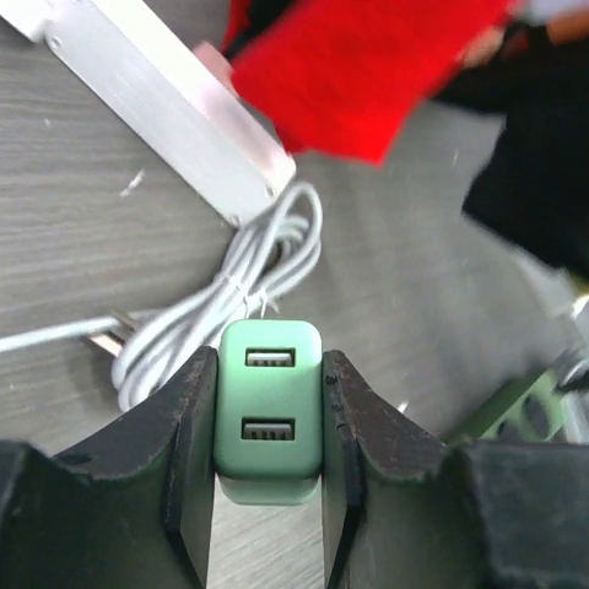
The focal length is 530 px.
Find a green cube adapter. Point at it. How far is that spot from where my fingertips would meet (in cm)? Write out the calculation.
Where the fingertips would meet: pixel (264, 361), depth ~ 14.9 cm
Green cube adapter: pixel (268, 450), depth ~ 12.0 cm
Forward = object depth - fingertip depth = 12.0 - 14.9 = -2.9 cm
Right of the fingertips ~ 0.1 cm
Down from the fingertips ~ 1.7 cm
Straight-line distance = sqrt(forward**2 + right**2 + down**2) = sqrt((-2.9)**2 + 0.1**2 + 1.7**2) = 3.4 cm
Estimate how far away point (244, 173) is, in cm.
31.0
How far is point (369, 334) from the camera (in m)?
0.387
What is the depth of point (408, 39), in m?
0.194
